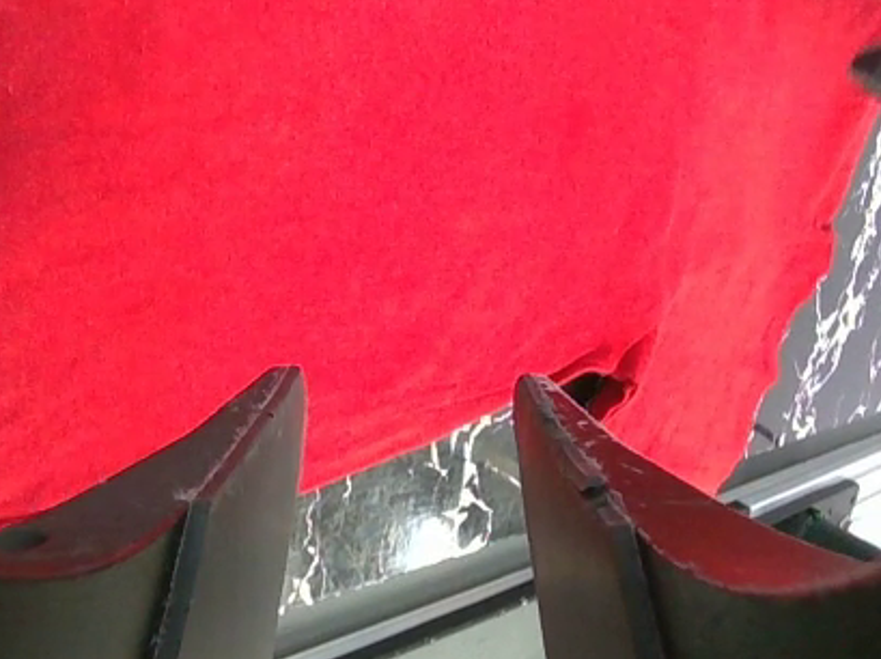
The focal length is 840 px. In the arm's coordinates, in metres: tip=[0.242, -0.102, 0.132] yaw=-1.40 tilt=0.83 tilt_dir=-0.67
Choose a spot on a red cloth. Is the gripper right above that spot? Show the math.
Red cloth: pixel (160, 76)
Going straight down, the gripper lands at: (140, 227)
Error right in the picture ~ 0.009 m
Error up in the picture ~ 0.041 m
Picture right, in the arm's axes = (cos(yaw), sin(yaw)) = (cos(-1.40), sin(-1.40)) = (0.170, -0.985)
Picture up, in the arm's axes = (-sin(yaw), cos(yaw)) = (0.985, 0.170)
Move = error right * picture right + error up * picture up = 0.009 * (0.170, -0.985) + 0.041 * (0.985, 0.170) = (0.042, -0.002) m
New position = tip + move = (0.242, -0.102) + (0.042, -0.002) = (0.284, -0.104) m
Length of the move = sqrt(0.042**2 + (-0.002)**2) = 0.042 m
Lined up (within 0.02 m)? 0.042 >= 0.02, so no
